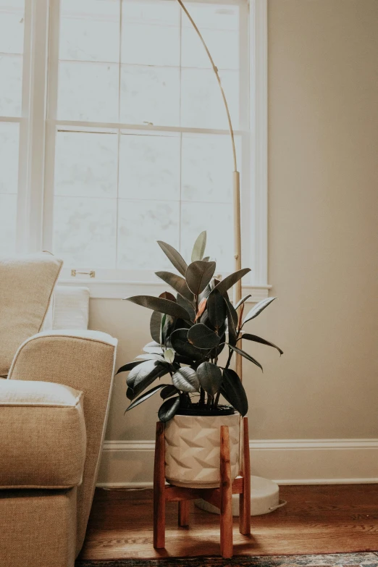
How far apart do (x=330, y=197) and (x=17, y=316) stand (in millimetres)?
1653

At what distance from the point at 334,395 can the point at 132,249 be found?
1245 mm

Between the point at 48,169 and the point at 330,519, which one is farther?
the point at 48,169

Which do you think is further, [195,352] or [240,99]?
[240,99]

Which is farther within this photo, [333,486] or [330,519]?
[333,486]

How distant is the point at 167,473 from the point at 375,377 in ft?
4.40

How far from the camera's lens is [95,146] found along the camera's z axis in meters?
2.57

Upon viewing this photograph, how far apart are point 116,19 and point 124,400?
1.96 metres

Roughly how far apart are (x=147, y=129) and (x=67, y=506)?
6.28 ft

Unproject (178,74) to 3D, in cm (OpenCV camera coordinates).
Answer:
(-6, -110, 264)

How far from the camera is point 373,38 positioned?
2.64 meters

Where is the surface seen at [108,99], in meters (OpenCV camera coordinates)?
(-0.41, -0.95, 2.59)

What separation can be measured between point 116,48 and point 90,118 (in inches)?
15.9

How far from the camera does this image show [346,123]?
2.59 meters

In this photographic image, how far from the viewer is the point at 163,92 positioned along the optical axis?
8.61ft

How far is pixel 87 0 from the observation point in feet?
8.59

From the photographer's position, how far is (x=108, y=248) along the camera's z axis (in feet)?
8.29

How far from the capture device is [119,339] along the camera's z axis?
240 cm

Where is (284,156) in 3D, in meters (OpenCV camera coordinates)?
(0.49, -0.65, 2.55)

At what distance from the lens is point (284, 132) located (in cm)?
256

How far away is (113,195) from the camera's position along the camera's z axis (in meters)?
2.54
